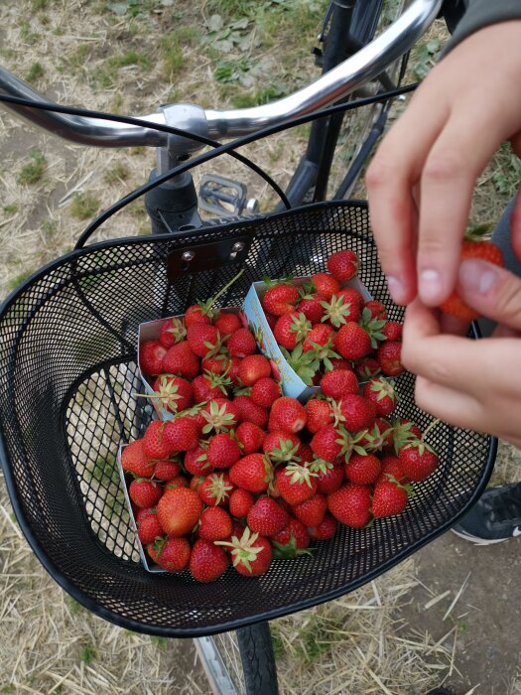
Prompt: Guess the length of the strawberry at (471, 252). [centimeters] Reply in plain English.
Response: Along its longest axis, the strawberry at (471, 252) measures 4.6 centimetres.

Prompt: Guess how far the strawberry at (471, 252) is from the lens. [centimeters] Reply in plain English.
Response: In camera coordinates, the strawberry at (471, 252) has a depth of 45.1 centimetres.

